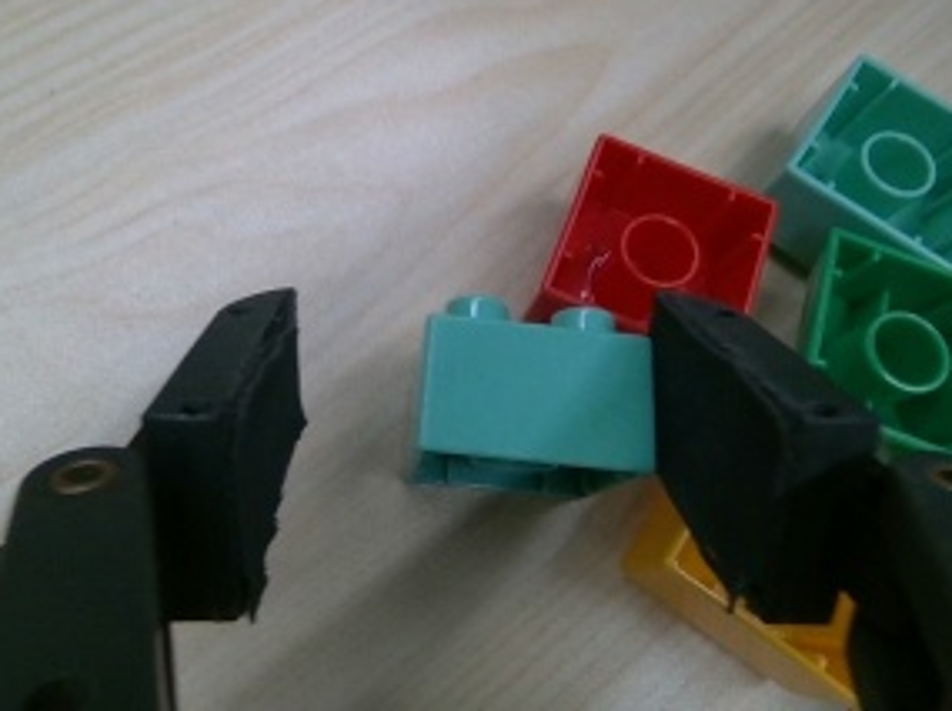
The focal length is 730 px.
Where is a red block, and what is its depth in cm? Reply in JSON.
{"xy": [669, 228], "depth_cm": 11.9}
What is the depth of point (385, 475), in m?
0.12
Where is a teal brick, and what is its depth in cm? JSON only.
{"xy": [900, 168], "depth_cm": 12.9}
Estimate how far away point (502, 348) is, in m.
0.09
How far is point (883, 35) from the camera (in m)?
0.16
